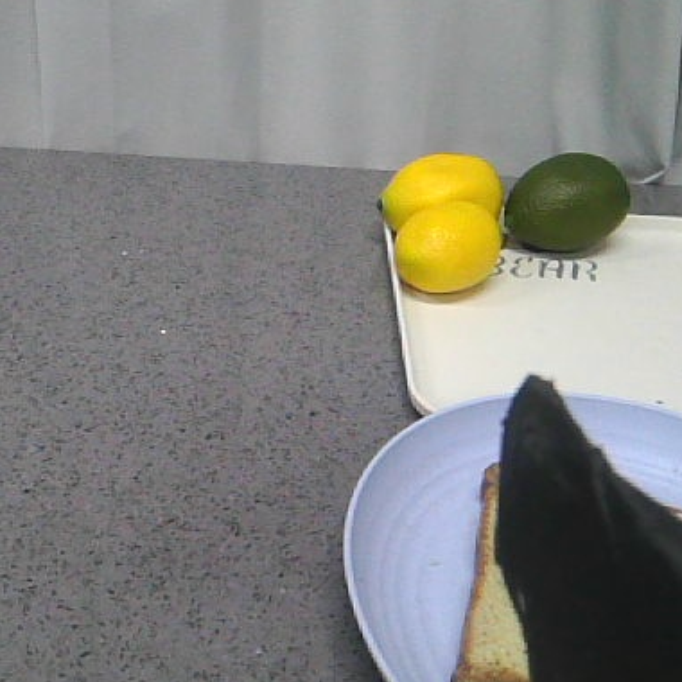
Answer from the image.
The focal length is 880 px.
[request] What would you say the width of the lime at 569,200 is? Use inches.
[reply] 3.1 inches
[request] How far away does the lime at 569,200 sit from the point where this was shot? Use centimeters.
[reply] 59.0 centimeters
